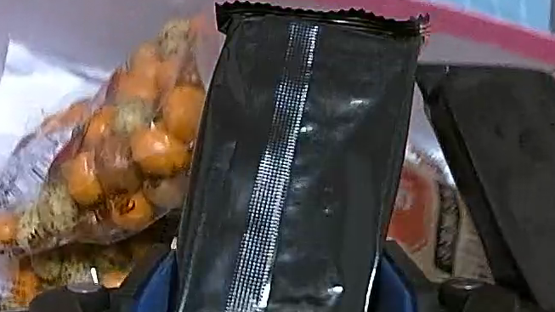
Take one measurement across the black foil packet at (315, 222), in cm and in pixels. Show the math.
Actual span ≈ 4.5 cm
Opposite edges: (188, 200), (385, 234)
Span in pixels = √((385 - 188)² + (234 - 200)²) = 200 px
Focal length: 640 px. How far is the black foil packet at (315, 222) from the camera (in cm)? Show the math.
Distance from the camera = focal length · actual span / span in pixels = 640 · 4.5 / 200 = 14.4 cm
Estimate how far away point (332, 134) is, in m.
0.150
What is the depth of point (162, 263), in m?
0.130
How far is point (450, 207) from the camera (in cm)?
24.2
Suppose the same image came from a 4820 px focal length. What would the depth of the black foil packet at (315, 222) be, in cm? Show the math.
Distance from the camera = focal length · actual span / span in pixels = 4820 · 4.5 / 200 = 108.5 cm
